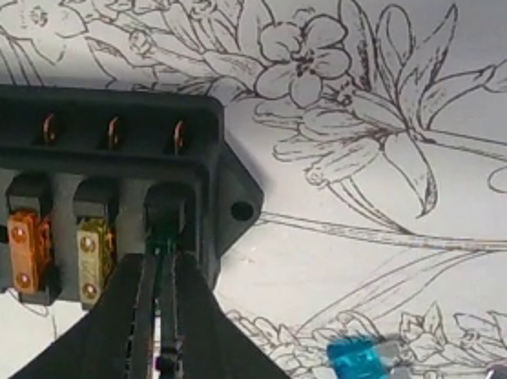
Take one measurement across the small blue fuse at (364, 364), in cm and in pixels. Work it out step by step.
Real size ≈ 1.8 cm
Endpoints: (336, 375), (397, 353)
Apparent size = √((397 − 336)² + (375 − 353)²) = 65 px
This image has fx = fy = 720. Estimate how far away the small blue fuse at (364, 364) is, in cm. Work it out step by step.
Distance from the camera = focal length × real size ÷ apparent size = 720 × 1.8 ÷ 65 = 19.9 cm
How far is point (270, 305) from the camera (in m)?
0.194
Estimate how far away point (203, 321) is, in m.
0.102
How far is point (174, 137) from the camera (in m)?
0.163
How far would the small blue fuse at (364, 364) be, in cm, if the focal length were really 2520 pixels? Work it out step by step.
Distance from the camera = focal length × real size ÷ apparent size = 2520 × 1.8 ÷ 65 = 69.8 cm
